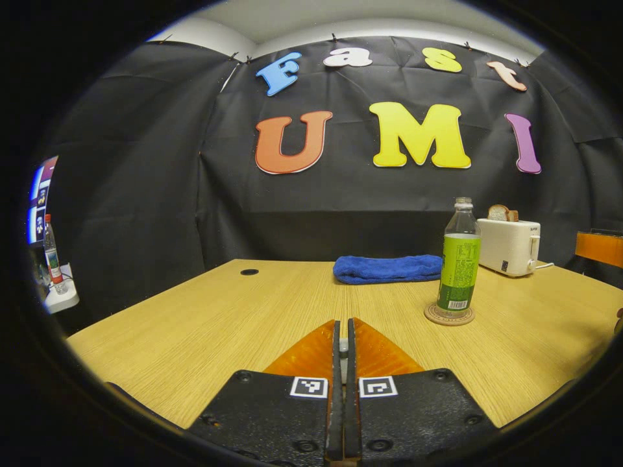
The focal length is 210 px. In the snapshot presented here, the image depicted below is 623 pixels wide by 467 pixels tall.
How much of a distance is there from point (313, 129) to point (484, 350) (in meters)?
0.803

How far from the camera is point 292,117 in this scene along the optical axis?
26.93 inches

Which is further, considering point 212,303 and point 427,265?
point 427,265

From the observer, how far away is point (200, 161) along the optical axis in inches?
29.30

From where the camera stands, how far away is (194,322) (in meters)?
0.268

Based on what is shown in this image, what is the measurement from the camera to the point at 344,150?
61.8cm

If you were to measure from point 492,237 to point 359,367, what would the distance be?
0.537 metres

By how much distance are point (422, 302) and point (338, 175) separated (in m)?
0.482

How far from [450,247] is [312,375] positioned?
24.9 centimetres

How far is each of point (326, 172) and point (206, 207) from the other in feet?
1.643

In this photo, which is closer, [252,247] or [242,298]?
[242,298]

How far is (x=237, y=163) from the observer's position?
2.393ft

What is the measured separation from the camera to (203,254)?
772mm

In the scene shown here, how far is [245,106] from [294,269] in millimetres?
811

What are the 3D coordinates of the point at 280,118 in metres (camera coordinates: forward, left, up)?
(0.697, 0.139, 0.513)

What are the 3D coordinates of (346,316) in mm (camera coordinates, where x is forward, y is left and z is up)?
(298, -52, -148)

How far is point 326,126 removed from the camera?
25.25 inches

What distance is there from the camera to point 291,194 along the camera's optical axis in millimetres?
668

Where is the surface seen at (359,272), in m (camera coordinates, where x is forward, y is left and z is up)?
(0.448, -0.107, -0.101)

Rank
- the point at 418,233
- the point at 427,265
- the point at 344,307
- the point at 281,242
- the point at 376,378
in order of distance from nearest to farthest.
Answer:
the point at 376,378 → the point at 344,307 → the point at 427,265 → the point at 418,233 → the point at 281,242

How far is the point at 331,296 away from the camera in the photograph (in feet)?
1.253

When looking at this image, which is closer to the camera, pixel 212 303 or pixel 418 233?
pixel 212 303

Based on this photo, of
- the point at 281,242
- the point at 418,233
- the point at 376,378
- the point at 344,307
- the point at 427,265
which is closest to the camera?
the point at 376,378
